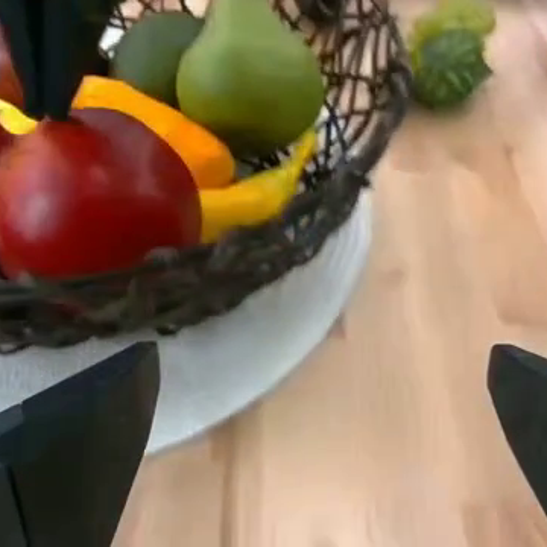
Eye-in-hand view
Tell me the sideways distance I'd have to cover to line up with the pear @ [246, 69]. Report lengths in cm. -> Roughly 2.9 centimetres left for the pear @ [246, 69].
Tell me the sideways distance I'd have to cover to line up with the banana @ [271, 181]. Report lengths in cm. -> Roughly 1.7 centimetres left for the banana @ [271, 181].
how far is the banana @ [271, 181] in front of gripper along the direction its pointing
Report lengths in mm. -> Estimated 165 millimetres.
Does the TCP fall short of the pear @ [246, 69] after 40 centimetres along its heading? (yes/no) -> no
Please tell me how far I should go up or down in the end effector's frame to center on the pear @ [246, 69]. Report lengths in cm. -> Move the gripper 7.0 centimetres up.
